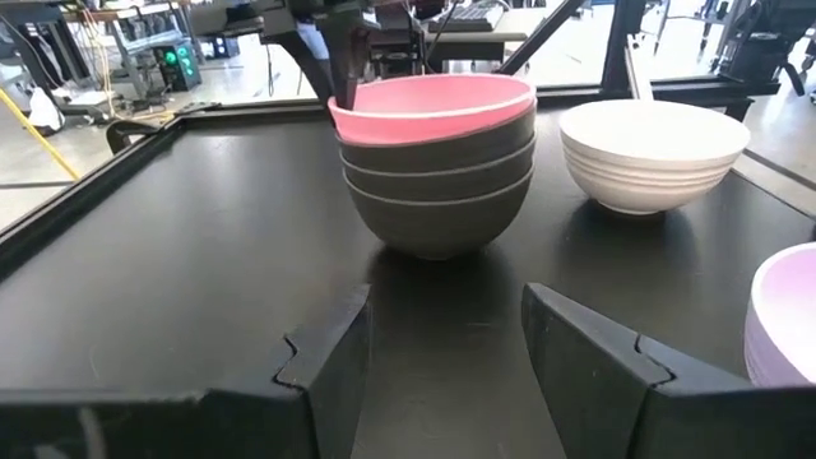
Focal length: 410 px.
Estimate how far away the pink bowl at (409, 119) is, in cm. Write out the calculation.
True span ≈ 13.7 cm
Opposite edges: (332, 116), (534, 98)
Apparent span = √((534 - 332)² + (116 - 98)²) = 203 px
Distance from the camera = focal length · true span / apparent span = 410 · 13.7 / 203 = 27.7 cm
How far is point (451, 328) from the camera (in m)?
0.284
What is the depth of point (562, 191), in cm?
44.2
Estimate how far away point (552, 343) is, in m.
0.087
